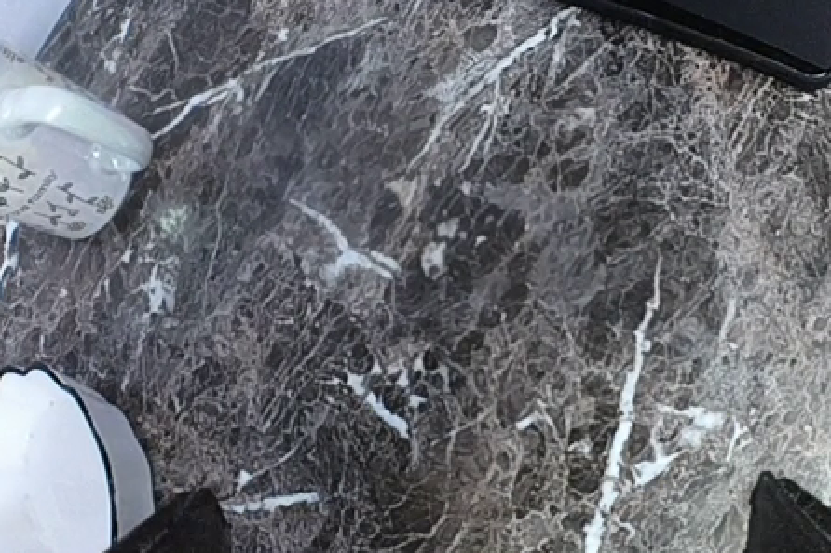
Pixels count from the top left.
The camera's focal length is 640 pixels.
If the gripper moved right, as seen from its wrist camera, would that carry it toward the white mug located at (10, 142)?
no
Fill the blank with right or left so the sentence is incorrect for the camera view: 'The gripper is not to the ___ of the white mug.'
right
